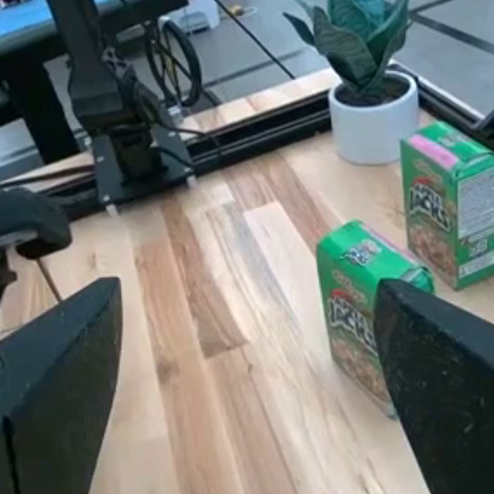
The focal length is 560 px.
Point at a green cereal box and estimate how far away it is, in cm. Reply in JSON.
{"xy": [453, 169], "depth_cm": 41.6}
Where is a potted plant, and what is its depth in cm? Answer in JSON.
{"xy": [356, 32], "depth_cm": 60.1}
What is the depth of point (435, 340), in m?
0.084
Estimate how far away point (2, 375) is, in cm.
6.7
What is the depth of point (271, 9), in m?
3.986
